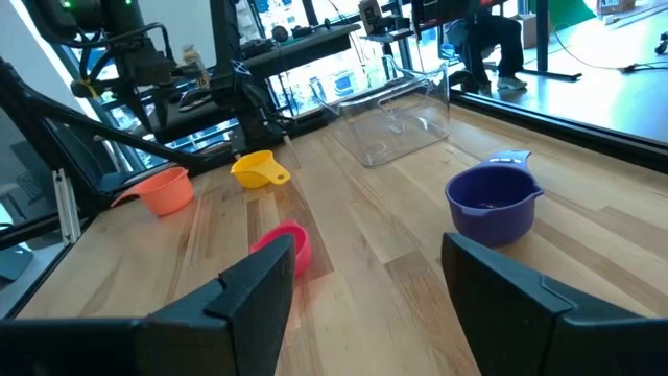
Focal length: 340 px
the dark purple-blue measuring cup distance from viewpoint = 33.4 centimeters
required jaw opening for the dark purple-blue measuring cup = 7.4 centimeters
